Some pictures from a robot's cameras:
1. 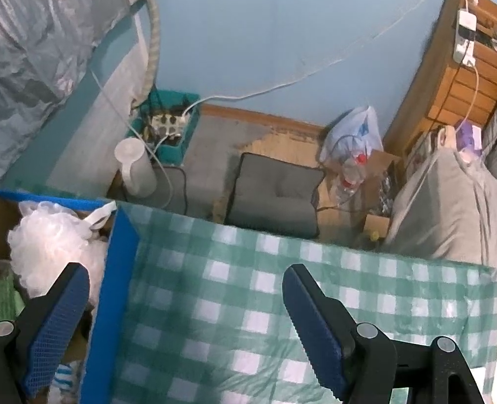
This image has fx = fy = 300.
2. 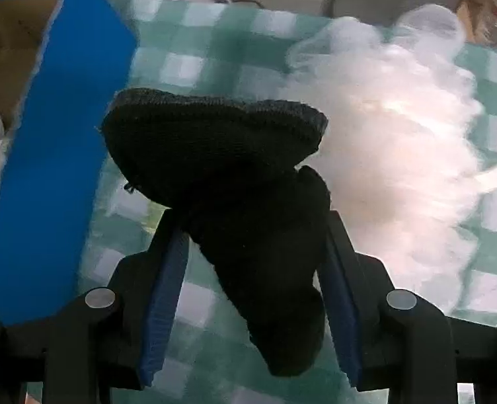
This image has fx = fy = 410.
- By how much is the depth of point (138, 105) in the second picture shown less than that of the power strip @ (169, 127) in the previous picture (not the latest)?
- 122.6 cm
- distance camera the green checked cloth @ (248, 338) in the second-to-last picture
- 38.3 cm
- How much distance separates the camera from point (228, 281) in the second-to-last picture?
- 41.8 cm
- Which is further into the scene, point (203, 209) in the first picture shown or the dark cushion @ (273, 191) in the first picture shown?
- point (203, 209) in the first picture shown
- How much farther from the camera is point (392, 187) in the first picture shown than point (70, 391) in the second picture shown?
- 110.2 cm
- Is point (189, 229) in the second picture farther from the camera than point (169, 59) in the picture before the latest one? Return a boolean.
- false
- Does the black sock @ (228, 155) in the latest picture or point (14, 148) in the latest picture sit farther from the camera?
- point (14, 148) in the latest picture
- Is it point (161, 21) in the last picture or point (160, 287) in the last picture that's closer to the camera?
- point (160, 287) in the last picture
